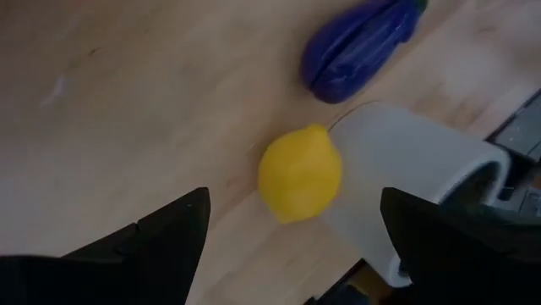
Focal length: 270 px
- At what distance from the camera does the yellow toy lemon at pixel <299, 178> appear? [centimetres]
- Somewhere near 13.5 centimetres.
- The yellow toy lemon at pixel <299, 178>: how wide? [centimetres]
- It's about 4.7 centimetres across.
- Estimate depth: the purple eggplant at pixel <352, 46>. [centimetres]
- It's about 11.6 centimetres away.
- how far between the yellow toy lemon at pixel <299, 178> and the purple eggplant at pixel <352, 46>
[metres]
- ~0.064 metres
